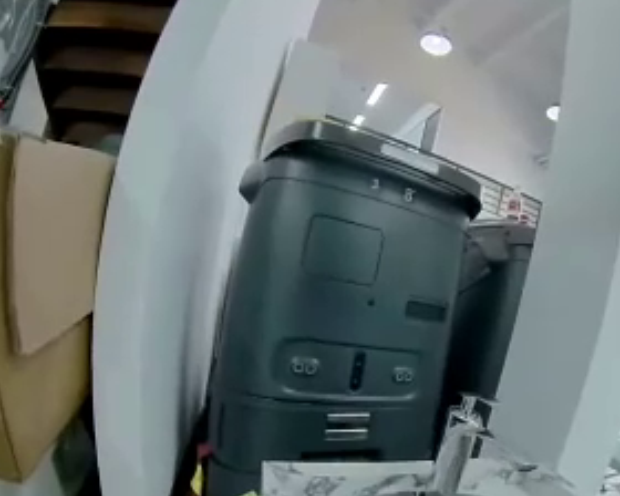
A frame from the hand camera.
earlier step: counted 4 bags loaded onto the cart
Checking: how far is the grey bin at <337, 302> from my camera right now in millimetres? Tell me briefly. Approximately 687 mm.
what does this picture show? it shows a large dark bin between light-coloured panels, with a chrome tap in front and some cardboard off to the left.
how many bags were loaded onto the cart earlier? 4 bags were loaded onto the cart.
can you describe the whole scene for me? a big dark grey plastic bin stands in the middle, seen at a tilt between pale panels, with another dark bin partly visible behind it. there's a shiny chrome tap and a marble-patterned surface at the bottom, and cardboard on the left. bright round lights hang from the ceiling up top.
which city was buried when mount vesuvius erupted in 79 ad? pompeii was buried by the eruption, along with nearby towns like herculaneum.
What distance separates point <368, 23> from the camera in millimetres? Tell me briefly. Its depth is about 4519 mm.
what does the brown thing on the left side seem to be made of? cardboard
